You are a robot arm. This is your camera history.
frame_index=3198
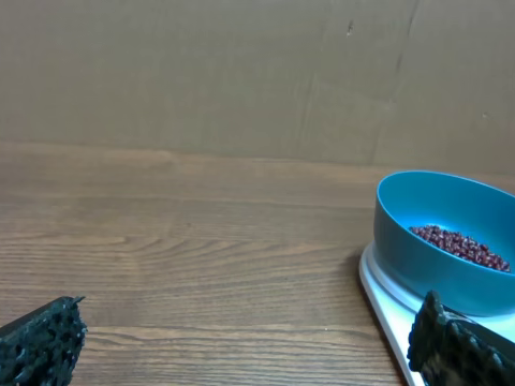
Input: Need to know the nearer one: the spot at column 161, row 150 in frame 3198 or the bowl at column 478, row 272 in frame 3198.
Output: The bowl at column 478, row 272 in frame 3198.
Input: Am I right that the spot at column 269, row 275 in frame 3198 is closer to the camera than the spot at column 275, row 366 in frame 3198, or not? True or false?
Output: False.
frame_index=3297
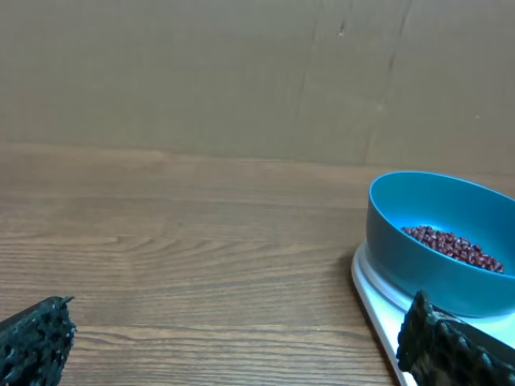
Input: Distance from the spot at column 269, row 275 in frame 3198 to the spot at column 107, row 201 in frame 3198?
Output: 9.3 inches.
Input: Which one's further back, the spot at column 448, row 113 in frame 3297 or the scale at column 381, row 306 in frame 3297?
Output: The spot at column 448, row 113 in frame 3297.
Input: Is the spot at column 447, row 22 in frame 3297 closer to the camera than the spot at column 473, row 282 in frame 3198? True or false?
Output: False.
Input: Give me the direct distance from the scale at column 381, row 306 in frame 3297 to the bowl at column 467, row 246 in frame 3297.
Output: 4.6 inches.
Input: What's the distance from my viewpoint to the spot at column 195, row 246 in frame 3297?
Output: 15.3 inches.
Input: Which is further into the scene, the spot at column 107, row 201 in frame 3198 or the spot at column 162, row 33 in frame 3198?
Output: The spot at column 162, row 33 in frame 3198.
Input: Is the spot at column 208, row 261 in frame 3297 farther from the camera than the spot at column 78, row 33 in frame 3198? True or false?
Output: False.
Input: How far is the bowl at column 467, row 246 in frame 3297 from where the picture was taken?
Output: 14.0 inches.
